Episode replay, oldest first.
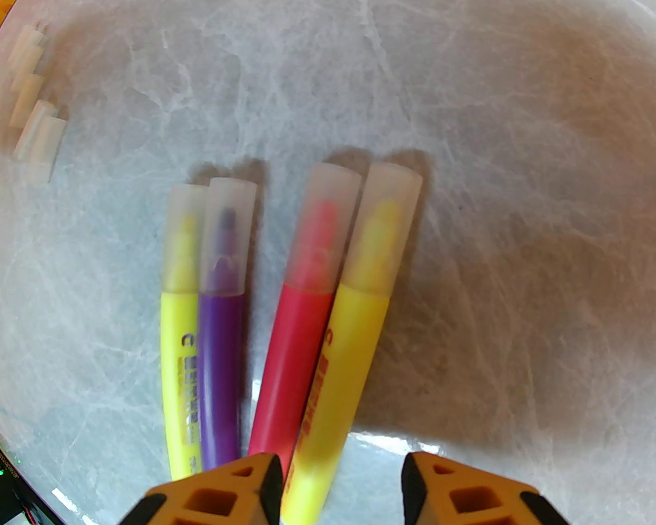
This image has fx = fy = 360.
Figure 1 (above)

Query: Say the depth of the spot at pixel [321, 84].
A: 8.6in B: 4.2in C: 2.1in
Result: B: 4.2in
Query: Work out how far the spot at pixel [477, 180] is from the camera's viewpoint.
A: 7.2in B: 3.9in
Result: B: 3.9in
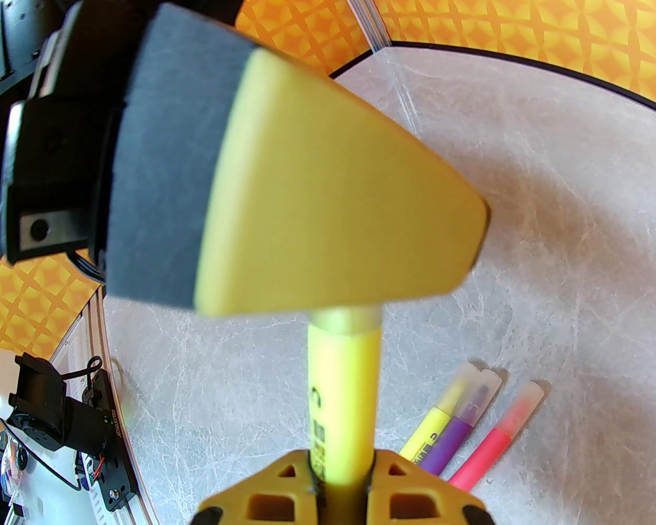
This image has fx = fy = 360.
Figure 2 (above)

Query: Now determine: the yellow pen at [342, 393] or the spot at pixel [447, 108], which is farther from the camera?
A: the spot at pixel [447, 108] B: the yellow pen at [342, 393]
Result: A: the spot at pixel [447, 108]
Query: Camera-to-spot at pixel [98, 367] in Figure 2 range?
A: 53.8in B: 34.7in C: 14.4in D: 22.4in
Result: C: 14.4in
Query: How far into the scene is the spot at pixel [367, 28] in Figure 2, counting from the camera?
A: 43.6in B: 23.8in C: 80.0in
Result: B: 23.8in
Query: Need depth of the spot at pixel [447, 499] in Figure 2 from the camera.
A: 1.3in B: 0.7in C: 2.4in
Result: C: 2.4in
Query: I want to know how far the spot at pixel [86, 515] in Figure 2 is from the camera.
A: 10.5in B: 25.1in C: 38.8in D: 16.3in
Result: A: 10.5in
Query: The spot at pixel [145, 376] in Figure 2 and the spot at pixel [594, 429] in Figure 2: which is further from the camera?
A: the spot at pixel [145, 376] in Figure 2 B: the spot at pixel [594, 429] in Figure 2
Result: A: the spot at pixel [145, 376] in Figure 2
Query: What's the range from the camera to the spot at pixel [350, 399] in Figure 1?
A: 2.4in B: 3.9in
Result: B: 3.9in
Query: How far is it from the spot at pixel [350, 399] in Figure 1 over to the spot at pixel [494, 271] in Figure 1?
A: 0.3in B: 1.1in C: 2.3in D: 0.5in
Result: C: 2.3in
